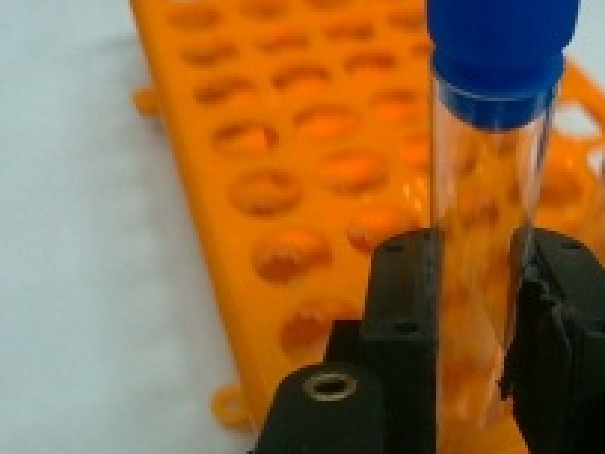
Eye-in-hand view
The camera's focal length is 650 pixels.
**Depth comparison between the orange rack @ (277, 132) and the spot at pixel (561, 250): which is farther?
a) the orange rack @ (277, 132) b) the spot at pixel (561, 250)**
a

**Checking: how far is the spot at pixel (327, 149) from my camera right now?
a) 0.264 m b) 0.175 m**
b

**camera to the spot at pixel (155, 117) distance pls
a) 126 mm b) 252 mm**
b

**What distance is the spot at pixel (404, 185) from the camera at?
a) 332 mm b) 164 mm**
b

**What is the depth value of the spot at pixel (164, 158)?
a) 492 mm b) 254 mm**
b

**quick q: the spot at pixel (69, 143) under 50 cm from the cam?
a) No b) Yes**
b

